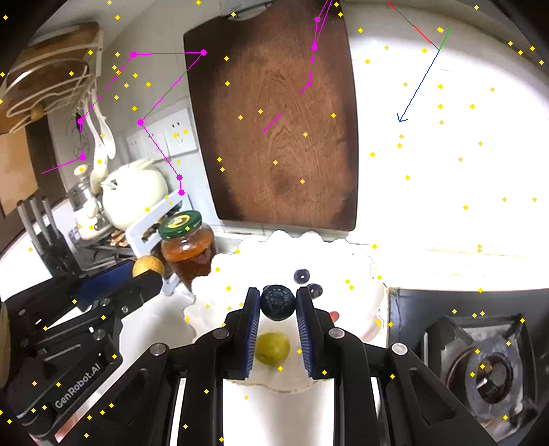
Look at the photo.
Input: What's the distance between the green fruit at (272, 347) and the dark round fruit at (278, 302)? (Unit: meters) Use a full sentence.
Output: A straight line from the green fruit at (272, 347) to the dark round fruit at (278, 302) would be 0.148 meters long.
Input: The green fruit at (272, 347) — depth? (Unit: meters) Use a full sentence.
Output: Seen from the camera, the green fruit at (272, 347) lies at a depth of 0.231 meters.
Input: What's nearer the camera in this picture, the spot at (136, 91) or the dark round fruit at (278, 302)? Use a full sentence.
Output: The spot at (136, 91) and the dark round fruit at (278, 302) differ in depth, and the closer of them is the dark round fruit at (278, 302).
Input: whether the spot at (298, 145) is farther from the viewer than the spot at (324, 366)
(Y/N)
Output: Y
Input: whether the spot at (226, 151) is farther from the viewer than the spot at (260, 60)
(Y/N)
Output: Y
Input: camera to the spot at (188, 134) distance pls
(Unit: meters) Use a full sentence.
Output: From the lens, the spot at (188, 134) is about 0.357 meters away.
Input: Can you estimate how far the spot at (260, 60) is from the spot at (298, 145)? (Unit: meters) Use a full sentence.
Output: In the real scene, the spot at (298, 145) and the spot at (260, 60) are separated by 0.142 meters, point to point.
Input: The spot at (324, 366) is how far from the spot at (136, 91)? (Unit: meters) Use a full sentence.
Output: From the spot at (136, 91) to the spot at (324, 366) it is 0.587 meters.
